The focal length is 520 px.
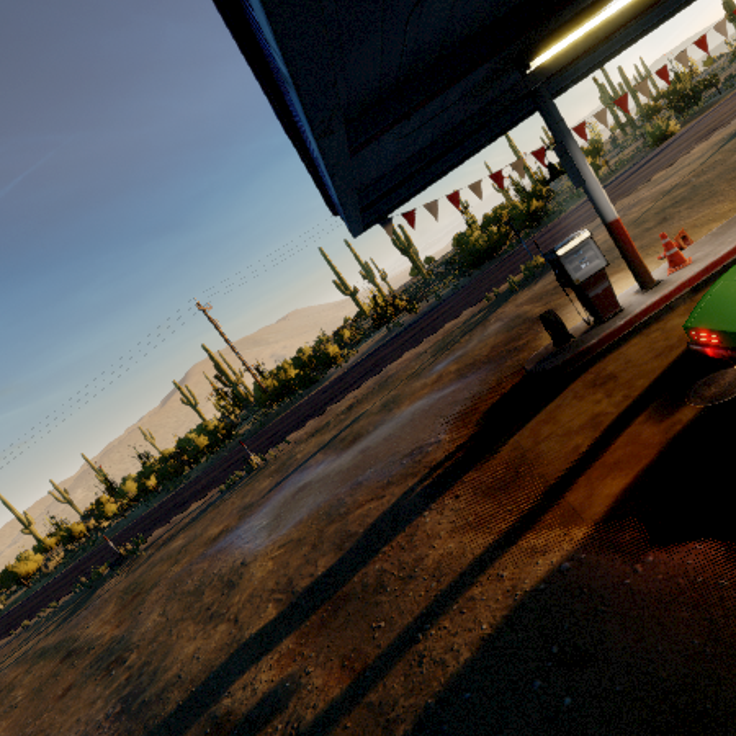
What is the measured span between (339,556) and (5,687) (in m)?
12.9

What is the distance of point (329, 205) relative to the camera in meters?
9.68

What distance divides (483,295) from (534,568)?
53.5 feet

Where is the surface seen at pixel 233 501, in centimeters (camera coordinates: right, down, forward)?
(-413, 418, 1681)

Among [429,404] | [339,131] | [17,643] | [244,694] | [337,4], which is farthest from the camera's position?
[17,643]

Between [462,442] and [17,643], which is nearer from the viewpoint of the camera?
[462,442]

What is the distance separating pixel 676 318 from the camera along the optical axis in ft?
24.5

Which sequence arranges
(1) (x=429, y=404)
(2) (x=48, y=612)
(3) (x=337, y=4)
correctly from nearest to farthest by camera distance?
(3) (x=337, y=4), (1) (x=429, y=404), (2) (x=48, y=612)

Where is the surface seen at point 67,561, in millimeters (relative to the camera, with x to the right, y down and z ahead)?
(-17850, 11717, 33395)

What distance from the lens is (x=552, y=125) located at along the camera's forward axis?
27.7ft

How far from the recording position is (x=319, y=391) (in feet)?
90.5

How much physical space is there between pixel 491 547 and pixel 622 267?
28.9 ft

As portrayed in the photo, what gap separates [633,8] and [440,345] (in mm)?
10383

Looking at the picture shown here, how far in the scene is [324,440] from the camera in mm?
15919

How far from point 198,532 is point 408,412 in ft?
25.8

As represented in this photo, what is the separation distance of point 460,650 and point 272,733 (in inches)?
86.4

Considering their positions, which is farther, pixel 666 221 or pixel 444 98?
pixel 666 221

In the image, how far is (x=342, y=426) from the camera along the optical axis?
16.1m

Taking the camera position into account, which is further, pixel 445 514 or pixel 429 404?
pixel 429 404

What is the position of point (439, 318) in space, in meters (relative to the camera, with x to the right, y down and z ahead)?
(3.16, -2.15, 22.56)

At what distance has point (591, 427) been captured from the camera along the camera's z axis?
6.25m

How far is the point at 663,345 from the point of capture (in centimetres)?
694

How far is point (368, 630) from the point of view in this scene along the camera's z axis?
5.60 m
